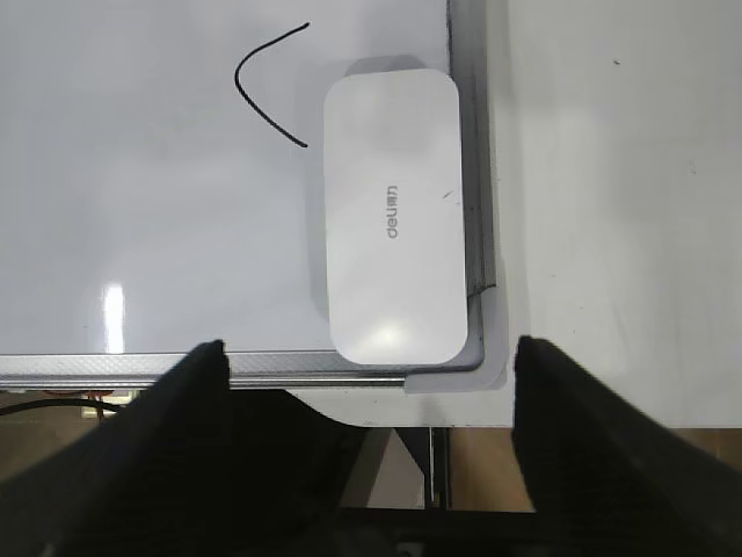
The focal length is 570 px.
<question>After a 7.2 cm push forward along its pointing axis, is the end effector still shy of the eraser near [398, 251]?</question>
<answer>yes</answer>
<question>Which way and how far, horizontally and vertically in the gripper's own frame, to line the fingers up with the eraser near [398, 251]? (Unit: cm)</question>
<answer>It's 1.5 cm right and 2.4 cm down.</answer>
